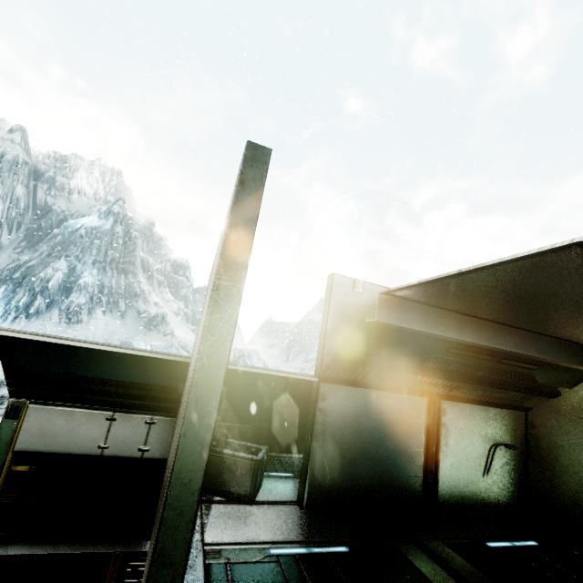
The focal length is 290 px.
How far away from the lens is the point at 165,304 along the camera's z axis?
128 feet

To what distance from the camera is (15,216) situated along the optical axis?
30.0 metres

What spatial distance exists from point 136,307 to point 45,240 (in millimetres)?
10831

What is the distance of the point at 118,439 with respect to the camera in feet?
13.8

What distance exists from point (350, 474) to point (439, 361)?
5.49ft

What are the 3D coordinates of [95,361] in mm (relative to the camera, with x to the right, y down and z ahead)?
(-2495, 886, 3705)

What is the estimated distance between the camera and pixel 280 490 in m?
3.51

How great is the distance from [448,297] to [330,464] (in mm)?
2284

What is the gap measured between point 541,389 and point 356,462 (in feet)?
9.03

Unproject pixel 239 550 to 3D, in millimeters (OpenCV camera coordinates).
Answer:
(-419, 2075, 2334)

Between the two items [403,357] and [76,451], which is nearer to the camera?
[403,357]

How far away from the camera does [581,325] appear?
8.54 ft

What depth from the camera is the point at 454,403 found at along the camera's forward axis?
4.00 metres

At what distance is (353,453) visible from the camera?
3.43m

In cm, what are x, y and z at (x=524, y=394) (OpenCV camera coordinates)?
(319, 142, 400)

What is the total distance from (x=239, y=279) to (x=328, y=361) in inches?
91.3

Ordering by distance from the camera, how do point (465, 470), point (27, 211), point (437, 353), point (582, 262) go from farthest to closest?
point (27, 211), point (465, 470), point (437, 353), point (582, 262)

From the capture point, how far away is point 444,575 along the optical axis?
2.47 m

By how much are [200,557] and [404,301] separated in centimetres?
264

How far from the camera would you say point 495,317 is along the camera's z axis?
281 centimetres

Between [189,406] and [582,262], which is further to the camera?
[582,262]

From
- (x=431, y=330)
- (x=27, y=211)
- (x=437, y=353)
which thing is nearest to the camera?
(x=431, y=330)

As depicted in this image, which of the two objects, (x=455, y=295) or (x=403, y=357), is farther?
(x=403, y=357)
